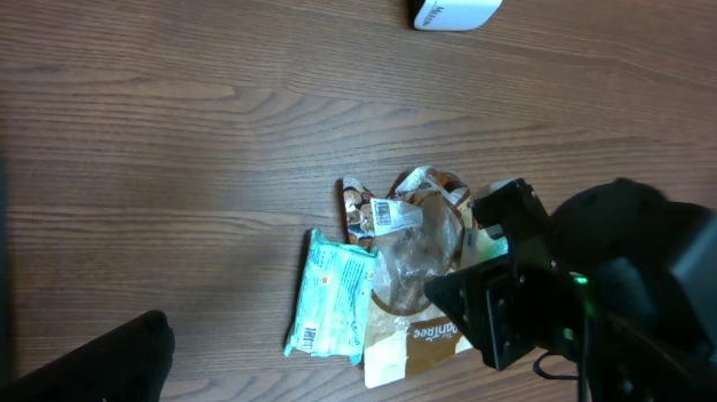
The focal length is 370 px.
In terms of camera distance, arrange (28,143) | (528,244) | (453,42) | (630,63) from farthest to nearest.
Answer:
(630,63) > (453,42) > (28,143) > (528,244)

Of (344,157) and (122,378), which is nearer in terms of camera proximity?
(122,378)

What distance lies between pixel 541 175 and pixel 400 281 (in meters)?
0.23

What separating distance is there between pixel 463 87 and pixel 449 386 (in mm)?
347

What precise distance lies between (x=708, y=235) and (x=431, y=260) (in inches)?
10.05

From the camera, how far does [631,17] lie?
505 mm

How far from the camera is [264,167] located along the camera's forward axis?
37.1 centimetres

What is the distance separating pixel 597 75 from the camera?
0.49 m

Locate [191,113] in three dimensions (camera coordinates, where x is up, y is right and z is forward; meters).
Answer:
(0.083, -0.158, 0.353)

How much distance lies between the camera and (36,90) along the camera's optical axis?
32.0 cm

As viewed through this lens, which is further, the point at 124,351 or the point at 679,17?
the point at 679,17

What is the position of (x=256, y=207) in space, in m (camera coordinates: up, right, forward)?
(-0.006, -0.100, 0.368)

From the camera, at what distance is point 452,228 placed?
400 millimetres

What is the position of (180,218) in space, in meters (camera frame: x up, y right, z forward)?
(-0.017, -0.168, 0.349)

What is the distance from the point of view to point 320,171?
38.6cm

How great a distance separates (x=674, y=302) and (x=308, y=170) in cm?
30.3

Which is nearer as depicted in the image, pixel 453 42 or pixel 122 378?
pixel 122 378

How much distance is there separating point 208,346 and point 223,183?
15.7cm

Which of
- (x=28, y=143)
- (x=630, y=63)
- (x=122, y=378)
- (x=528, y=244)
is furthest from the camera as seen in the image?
(x=630, y=63)

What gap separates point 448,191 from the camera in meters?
0.40

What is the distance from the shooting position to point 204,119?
14.03 inches

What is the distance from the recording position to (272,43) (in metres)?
0.38

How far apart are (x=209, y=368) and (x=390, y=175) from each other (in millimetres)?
264
